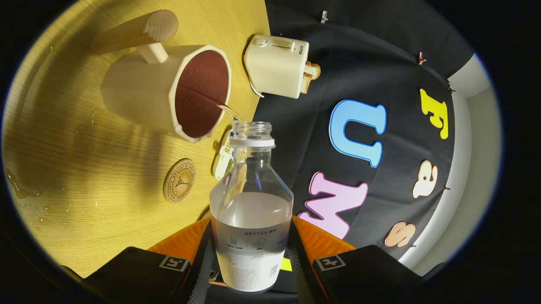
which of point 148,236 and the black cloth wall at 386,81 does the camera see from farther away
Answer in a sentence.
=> Of the pair point 148,236 and the black cloth wall at 386,81, the one farther out is the black cloth wall at 386,81.
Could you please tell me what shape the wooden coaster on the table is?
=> The wooden coaster is round.
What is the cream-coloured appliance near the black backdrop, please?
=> A toaster
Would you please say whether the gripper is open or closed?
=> Closed around a bottle
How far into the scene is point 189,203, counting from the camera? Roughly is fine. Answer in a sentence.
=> From the viewpoint of this photo, point 189,203 is 292 mm away.
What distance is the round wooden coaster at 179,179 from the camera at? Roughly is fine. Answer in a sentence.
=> The round wooden coaster at 179,179 is at a depth of 234 mm.
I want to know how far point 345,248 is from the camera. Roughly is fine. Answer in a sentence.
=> The camera depth at point 345,248 is 84 mm.
